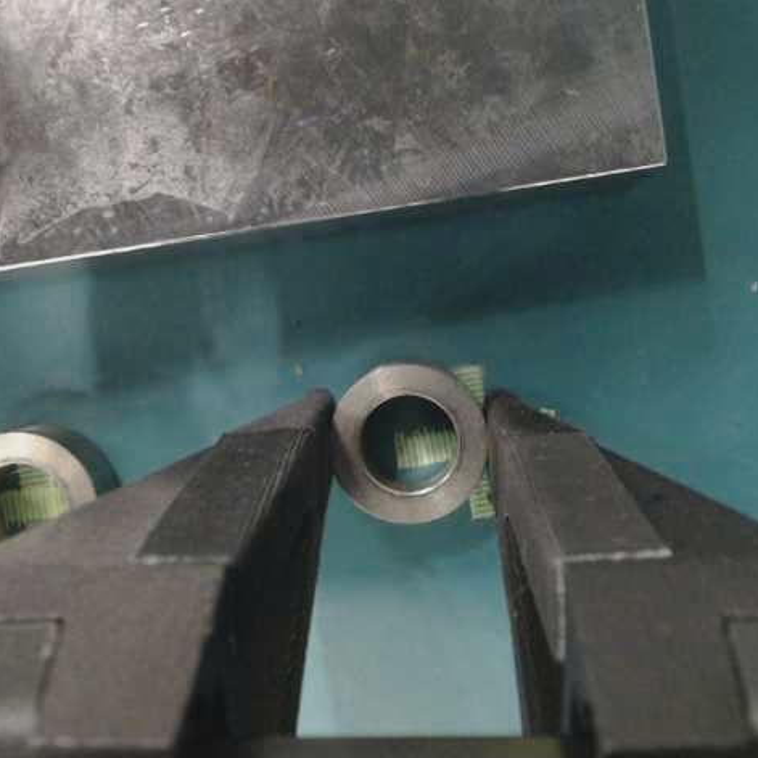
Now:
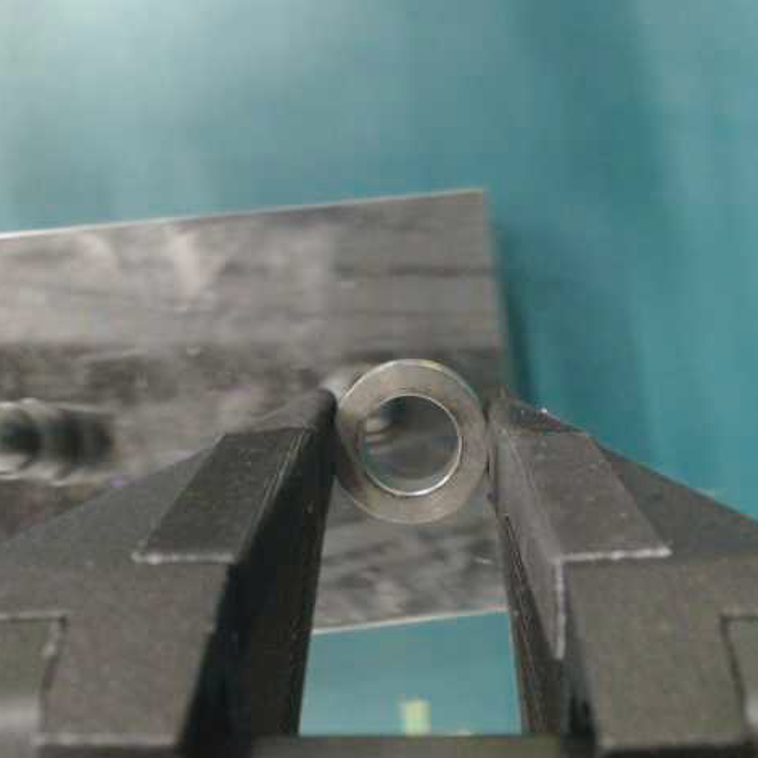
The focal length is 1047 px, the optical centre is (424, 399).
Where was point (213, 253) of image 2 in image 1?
out of view
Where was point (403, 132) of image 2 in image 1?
out of view
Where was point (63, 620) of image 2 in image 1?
on the gripper
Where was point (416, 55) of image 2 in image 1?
out of view
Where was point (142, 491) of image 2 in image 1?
on the gripper
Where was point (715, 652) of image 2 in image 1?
on the gripper
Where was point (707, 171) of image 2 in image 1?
out of view
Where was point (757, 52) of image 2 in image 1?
out of view
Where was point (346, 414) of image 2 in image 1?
moved
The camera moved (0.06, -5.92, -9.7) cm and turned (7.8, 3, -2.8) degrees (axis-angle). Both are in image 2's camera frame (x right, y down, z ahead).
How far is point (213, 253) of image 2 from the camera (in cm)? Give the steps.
In image 1: out of view, so can't triangulate
Depth ≈ 24.7 cm
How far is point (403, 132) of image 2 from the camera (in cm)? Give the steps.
In image 1: out of view, so can't triangulate
Depth ≈ 27.7 cm
